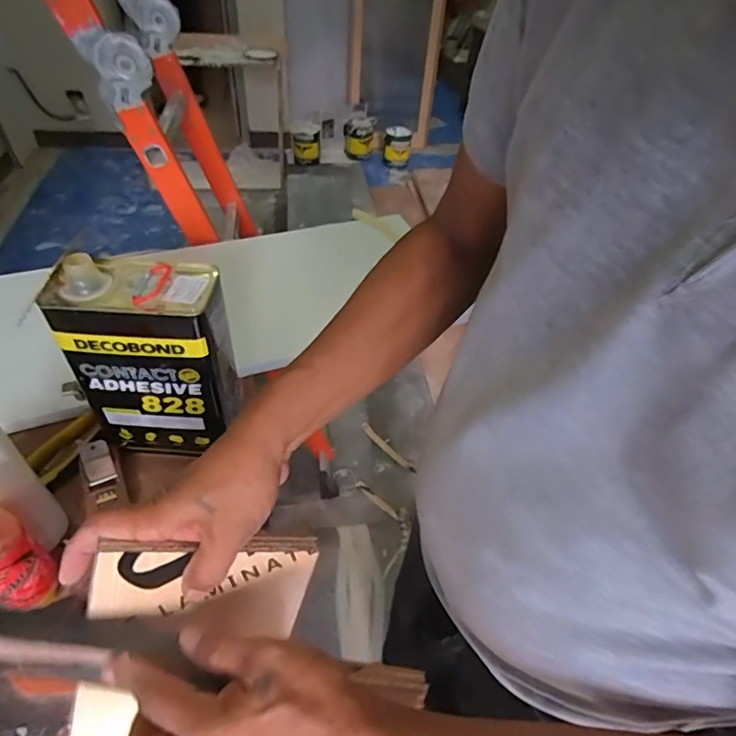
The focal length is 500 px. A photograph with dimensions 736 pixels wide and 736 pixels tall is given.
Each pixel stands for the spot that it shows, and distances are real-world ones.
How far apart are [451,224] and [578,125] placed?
6.85 inches

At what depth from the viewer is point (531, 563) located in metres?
0.282

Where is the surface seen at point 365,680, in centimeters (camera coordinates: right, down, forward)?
(-0.2, 20.9, 33.6)

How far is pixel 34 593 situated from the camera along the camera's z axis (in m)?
0.490

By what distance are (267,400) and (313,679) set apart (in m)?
0.173

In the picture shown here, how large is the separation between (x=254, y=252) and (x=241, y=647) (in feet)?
2.585

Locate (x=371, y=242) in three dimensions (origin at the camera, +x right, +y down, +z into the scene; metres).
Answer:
(0.007, -0.260, 1.043)

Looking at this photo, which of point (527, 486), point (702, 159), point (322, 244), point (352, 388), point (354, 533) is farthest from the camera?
point (354, 533)

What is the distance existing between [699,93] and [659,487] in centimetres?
15.4

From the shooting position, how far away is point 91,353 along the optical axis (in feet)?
1.734

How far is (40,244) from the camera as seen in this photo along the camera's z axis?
2.352 meters

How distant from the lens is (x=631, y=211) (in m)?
0.205

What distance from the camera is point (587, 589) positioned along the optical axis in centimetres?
26.5

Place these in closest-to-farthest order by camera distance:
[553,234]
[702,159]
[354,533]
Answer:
[702,159] < [553,234] < [354,533]

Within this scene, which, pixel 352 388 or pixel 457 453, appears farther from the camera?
pixel 352 388

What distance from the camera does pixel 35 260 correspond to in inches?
88.72

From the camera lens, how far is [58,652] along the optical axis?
12.18 inches

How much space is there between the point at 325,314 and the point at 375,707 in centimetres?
77.9

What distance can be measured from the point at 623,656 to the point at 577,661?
2.9cm

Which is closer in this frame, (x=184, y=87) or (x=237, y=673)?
(x=237, y=673)

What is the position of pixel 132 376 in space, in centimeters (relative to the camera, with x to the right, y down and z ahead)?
(-25.8, 0.9, 55.0)

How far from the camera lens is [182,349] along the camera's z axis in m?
0.522

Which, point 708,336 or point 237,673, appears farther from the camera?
point 237,673
